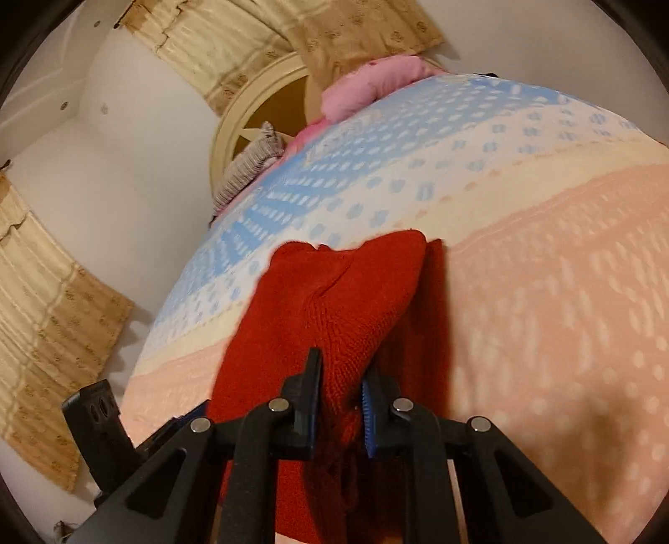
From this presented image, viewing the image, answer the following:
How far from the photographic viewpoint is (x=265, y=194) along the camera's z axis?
0.83 m

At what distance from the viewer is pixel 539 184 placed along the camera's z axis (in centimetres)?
17.8

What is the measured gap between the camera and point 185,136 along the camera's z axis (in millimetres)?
1485

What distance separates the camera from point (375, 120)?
66.5cm

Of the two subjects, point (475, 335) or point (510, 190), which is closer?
point (475, 335)

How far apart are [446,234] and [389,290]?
11.0cm

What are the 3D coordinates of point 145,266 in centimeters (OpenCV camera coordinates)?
(-158.2, -17.9, 167.9)

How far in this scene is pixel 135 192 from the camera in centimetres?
171.1

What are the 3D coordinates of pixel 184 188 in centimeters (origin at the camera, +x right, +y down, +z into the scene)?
(-133.2, -86.5, 182.5)

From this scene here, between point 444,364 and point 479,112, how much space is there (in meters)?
0.45

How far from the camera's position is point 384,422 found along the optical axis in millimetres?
71

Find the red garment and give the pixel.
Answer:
(346, 293)

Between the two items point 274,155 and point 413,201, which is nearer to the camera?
point 413,201

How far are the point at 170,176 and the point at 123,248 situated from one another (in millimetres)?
738

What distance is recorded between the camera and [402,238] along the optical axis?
0.671 ft

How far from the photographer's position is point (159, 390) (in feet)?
1.50

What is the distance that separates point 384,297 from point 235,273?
44.8 centimetres

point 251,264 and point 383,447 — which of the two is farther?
point 251,264
